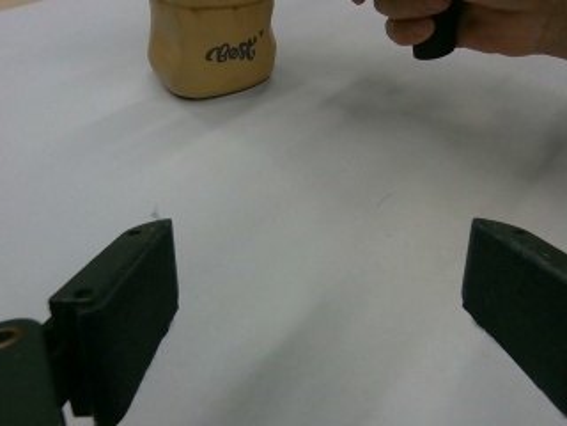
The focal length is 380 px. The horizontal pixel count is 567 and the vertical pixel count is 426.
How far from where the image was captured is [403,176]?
0.219 m

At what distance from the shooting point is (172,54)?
231 millimetres

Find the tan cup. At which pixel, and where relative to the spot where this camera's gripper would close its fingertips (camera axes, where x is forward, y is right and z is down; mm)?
[209,47], offset (112, -55, -104)

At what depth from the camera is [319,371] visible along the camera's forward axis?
0.146m

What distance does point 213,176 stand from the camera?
0.690 ft

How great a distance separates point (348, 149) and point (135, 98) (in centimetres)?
14.3

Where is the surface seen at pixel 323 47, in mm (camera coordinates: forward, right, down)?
(313, 33, -136)

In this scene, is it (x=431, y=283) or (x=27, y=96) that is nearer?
(x=431, y=283)

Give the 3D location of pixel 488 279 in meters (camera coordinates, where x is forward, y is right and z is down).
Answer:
(0.089, 0.048, 0.016)

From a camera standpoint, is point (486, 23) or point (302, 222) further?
point (486, 23)

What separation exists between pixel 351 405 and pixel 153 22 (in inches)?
9.11

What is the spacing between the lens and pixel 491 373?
14.9cm

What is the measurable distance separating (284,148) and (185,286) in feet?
0.339

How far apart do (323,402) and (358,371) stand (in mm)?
18

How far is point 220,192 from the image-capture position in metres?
0.203

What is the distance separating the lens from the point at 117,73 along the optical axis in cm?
27.0

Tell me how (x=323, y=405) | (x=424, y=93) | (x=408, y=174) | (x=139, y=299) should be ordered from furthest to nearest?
1. (x=424, y=93)
2. (x=408, y=174)
3. (x=323, y=405)
4. (x=139, y=299)

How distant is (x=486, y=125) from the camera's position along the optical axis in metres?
0.257
